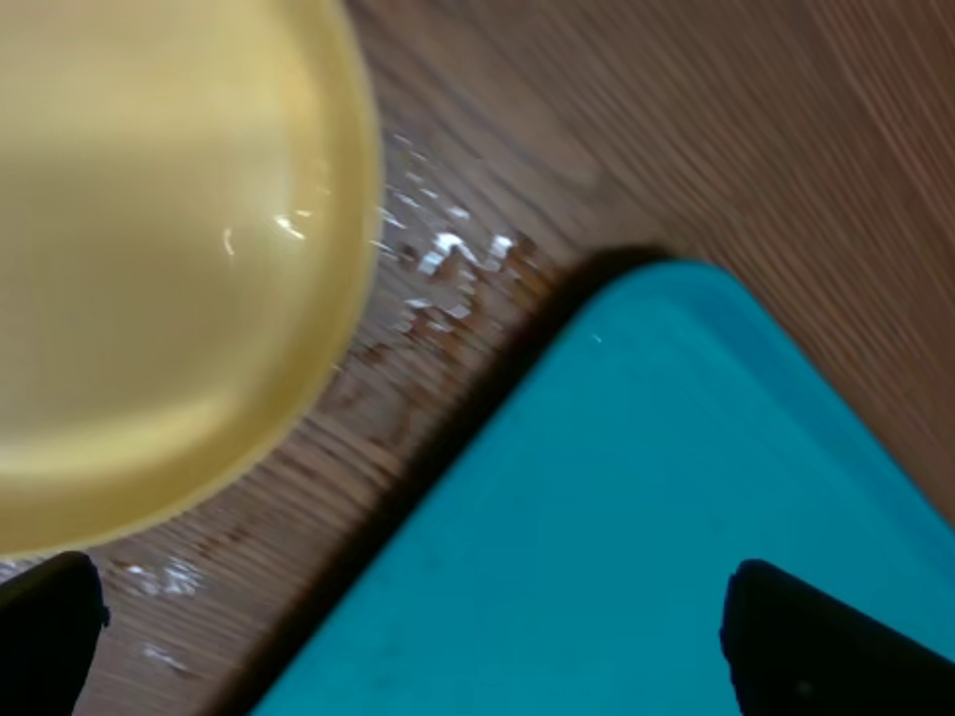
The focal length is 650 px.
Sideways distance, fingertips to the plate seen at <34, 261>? Left by 4.0 inches
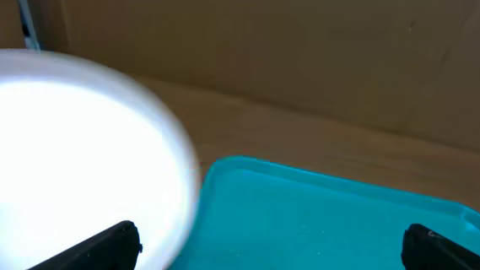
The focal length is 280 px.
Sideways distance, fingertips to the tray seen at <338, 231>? Right by 3.2 inches
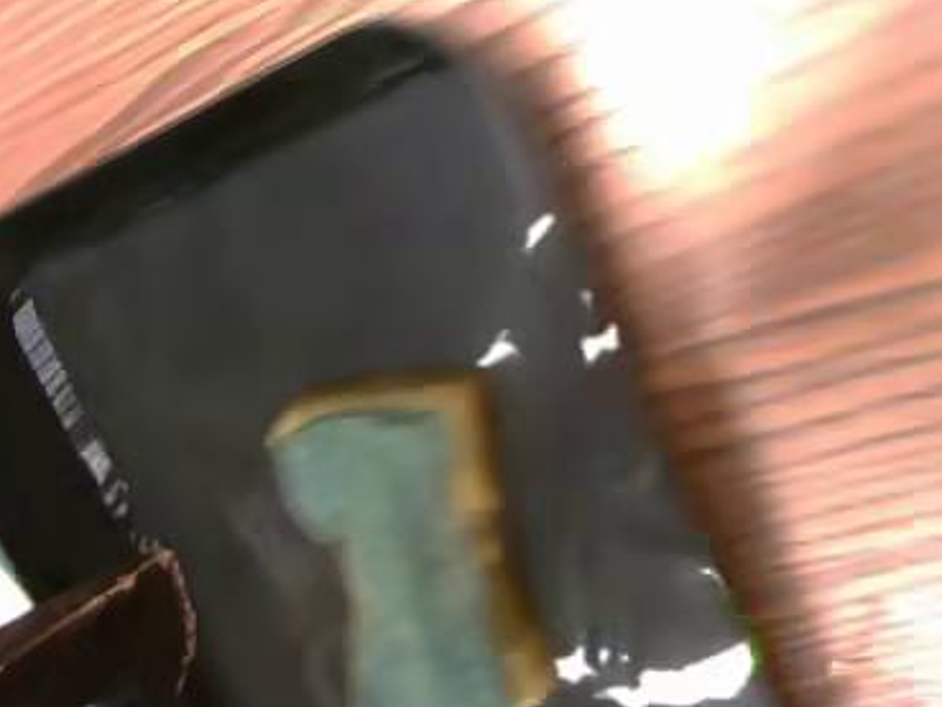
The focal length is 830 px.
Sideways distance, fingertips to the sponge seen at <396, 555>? Left by 1.9 inches
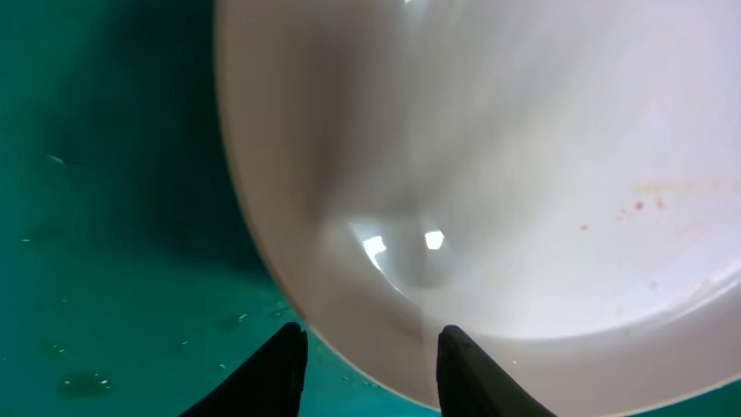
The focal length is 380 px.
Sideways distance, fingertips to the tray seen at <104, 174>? Left by 2.4 inches
